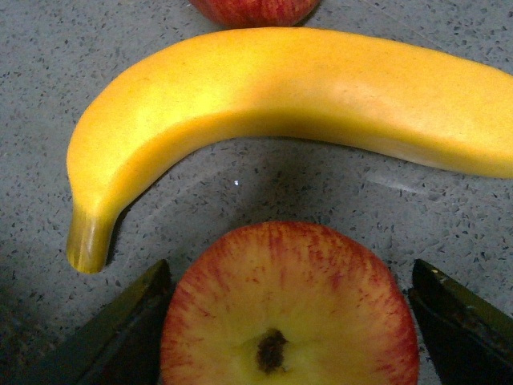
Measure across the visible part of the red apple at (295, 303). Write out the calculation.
Physical size ~ 5.5 cm
Endpoints: (171, 303), (405, 303)
Size in pixels = 405 - 171 = 234 px
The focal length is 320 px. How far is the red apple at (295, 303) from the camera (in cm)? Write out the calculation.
Depth = focal length * physical size / size in pixels = 320 * 5.5 / 234 = 7.5 cm
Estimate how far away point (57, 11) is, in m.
0.178
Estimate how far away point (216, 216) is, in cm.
14.3
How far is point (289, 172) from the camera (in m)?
0.141
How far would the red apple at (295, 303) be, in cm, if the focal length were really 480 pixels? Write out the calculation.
Depth = focal length * physical size / size in pixels = 480 * 5.5 / 234 = 11.3 cm
